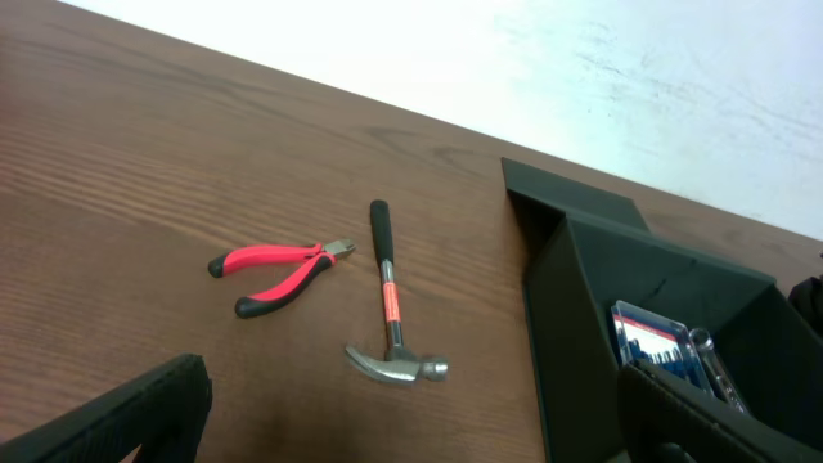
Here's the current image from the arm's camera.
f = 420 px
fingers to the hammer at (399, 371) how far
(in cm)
The fingertips are 17.8 cm from the hammer at (399, 371).
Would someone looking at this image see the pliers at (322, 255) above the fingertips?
Yes.
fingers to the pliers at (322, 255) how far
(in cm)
The fingertips are 23.3 cm from the pliers at (322, 255).
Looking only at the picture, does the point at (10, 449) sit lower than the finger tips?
Yes.
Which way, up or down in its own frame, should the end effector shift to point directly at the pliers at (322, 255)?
In the tool frame, the vertical direction toward the pliers at (322, 255) is down.
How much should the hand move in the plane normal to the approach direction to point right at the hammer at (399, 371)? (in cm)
The sideways and vertical offset from the gripper's axis to the hammer at (399, 371) is 0.9 cm to the left and 12.3 cm down.
